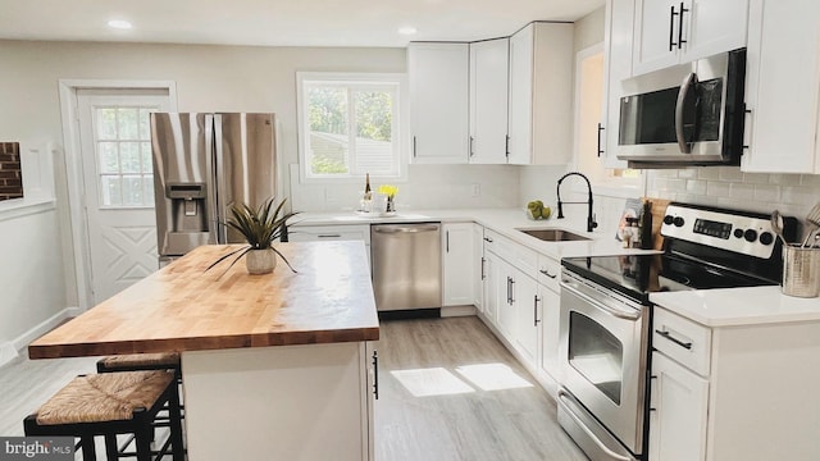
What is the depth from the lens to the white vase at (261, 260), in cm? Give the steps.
Edges: (245, 261), (277, 261)
Physical size parallel to the image plane ≈ 14.2 cm
Apparent size = 277 − 245 = 32 px
Focal length ≈ 550 px
Distance = focal length × physical size / apparent size = 550 × 14.2 / 32 = 244.1 cm
